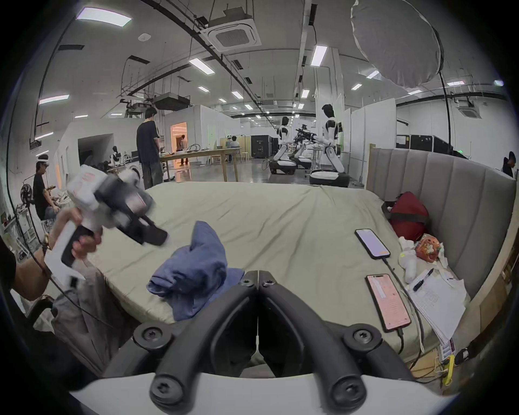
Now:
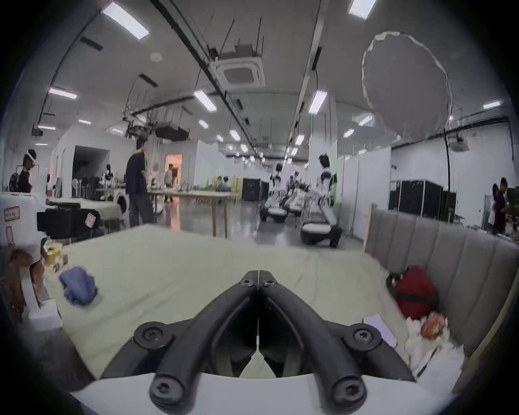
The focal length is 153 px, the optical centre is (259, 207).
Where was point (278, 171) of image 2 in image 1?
[285, 124]
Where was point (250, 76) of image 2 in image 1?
[245, 37]
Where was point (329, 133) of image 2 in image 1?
[335, 85]
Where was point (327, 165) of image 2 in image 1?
[331, 115]
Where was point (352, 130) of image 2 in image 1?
[360, 84]
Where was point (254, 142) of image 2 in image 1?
[259, 100]
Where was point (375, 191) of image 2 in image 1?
[381, 140]
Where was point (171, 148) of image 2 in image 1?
[174, 118]
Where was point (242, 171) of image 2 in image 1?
[249, 129]
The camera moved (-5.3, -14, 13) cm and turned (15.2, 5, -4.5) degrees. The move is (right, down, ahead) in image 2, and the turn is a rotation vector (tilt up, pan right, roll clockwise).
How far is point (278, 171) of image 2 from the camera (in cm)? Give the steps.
In image 1: (285, 124)
Lens distortion: too large to triangulate
Estimated depth ~ 391.7 cm
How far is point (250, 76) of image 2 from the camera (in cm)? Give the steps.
In image 1: (245, 37)
Lens distortion: too large to triangulate
Estimated depth ~ 247.9 cm
